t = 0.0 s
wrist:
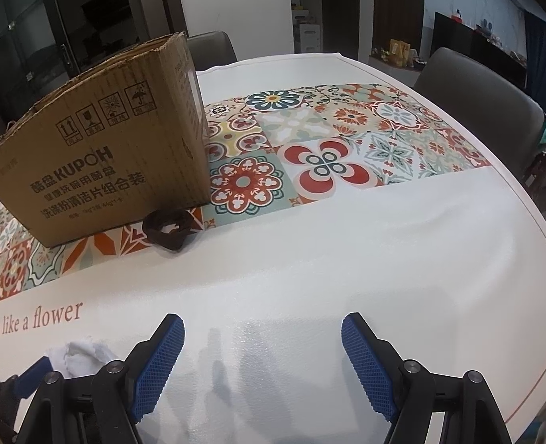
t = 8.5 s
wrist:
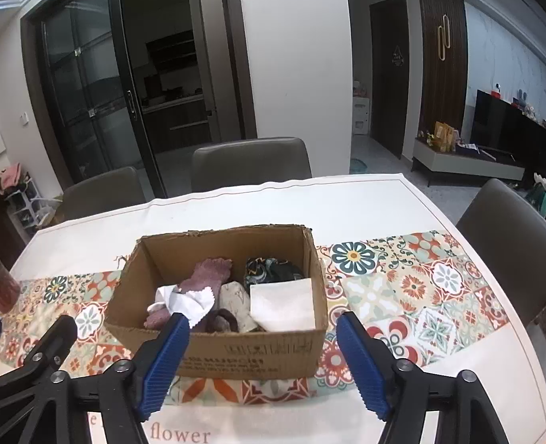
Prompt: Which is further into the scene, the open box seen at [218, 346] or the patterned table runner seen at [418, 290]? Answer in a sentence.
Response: In this photo, of the open box seen at [218, 346] and the patterned table runner seen at [418, 290], the more distant one is the patterned table runner.

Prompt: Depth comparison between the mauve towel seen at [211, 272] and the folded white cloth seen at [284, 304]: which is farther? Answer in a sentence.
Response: Checking the mauve towel seen at [211, 272] against the folded white cloth seen at [284, 304], the farther from the camera turns out to be the mauve towel.

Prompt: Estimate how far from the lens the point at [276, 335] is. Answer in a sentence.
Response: The point at [276, 335] appears at a camera distance of 190 millimeters.

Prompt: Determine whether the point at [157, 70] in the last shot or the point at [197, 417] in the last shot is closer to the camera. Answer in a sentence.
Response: Of the point at [157, 70] in the last shot and the point at [197, 417] in the last shot, the camera is closer to the point at [197, 417] in the last shot.

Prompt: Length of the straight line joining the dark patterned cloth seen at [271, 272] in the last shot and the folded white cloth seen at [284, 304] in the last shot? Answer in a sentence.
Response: From the dark patterned cloth seen at [271, 272] in the last shot to the folded white cloth seen at [284, 304] in the last shot it is 48 millimeters.

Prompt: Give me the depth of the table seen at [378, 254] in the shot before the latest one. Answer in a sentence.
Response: The distance between the lens and the table seen at [378, 254] in the shot before the latest one is 188 millimeters.

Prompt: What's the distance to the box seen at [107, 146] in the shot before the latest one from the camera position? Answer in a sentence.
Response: The image puts the box seen at [107, 146] in the shot before the latest one at a depth of 151 millimeters.

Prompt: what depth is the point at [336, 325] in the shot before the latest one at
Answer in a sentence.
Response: By my estimate, the point at [336, 325] in the shot before the latest one is 154 millimeters from the camera.

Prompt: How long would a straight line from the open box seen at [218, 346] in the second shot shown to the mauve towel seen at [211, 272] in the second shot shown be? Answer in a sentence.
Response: From the open box seen at [218, 346] in the second shot shown to the mauve towel seen at [211, 272] in the second shot shown it is 141 millimeters.

